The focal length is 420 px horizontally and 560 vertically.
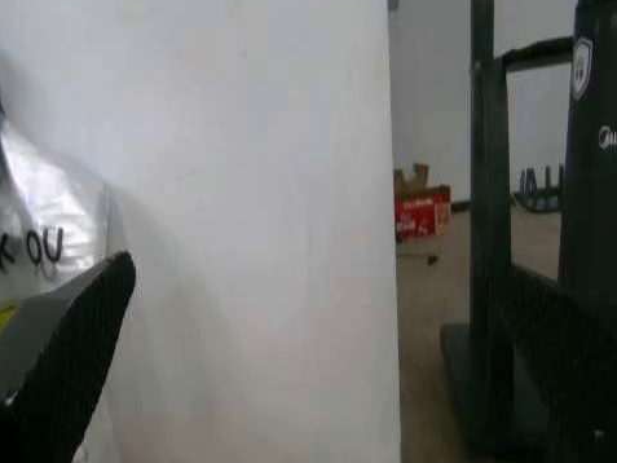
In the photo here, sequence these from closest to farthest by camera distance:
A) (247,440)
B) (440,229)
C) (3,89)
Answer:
(3,89), (247,440), (440,229)

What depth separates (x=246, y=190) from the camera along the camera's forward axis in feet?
1.791

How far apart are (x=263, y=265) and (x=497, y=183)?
559 mm

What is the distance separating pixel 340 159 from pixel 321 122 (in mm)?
45

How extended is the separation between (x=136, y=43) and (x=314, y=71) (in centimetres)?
22.2

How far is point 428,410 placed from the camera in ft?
3.304

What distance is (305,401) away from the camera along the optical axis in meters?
0.596

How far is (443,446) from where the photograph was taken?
35.16 inches

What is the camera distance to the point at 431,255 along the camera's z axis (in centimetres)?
207.5

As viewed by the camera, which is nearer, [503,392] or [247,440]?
[247,440]

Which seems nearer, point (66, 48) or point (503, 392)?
point (66, 48)

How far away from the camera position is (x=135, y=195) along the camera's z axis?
516mm

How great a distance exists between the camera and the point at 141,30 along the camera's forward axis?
0.497 metres

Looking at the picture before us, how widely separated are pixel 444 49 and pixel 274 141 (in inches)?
85.97

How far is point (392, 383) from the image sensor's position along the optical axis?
0.623 m

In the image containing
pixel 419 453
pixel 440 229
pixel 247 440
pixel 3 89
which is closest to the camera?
pixel 3 89

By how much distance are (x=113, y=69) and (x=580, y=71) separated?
0.512 metres

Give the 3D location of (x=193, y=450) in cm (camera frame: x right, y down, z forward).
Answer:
(-16.3, 23.2, 56.9)

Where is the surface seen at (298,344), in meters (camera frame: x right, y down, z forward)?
(-0.016, 0.119, 0.584)

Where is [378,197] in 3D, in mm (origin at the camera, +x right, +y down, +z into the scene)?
(93, -34, 587)

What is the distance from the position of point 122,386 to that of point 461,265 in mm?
1642

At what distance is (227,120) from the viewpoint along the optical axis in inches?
20.91

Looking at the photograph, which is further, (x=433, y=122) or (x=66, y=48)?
(x=433, y=122)
